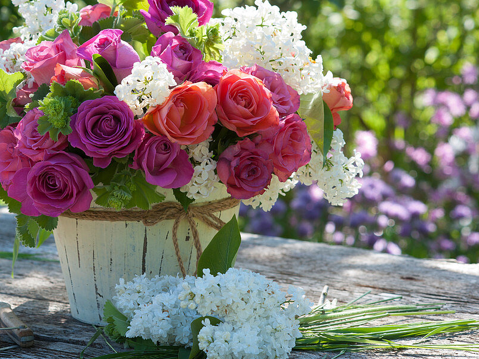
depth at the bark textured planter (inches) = 38.2
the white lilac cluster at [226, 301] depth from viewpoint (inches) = 33.6
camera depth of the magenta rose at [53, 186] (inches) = 34.8
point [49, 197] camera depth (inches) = 34.6
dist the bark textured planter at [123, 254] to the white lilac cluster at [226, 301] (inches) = 6.1
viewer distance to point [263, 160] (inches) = 35.6
